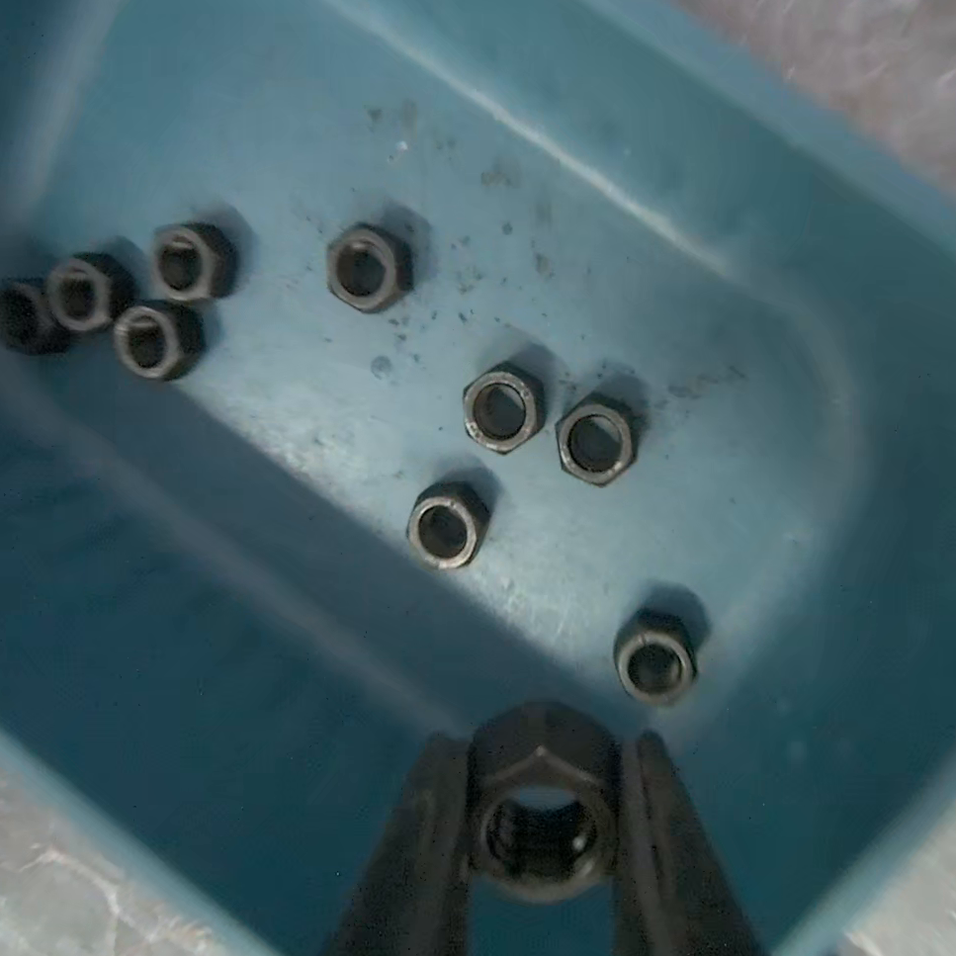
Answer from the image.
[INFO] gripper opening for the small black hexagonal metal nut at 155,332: 22 millimeters.
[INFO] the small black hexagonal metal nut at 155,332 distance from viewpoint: 174 millimeters.
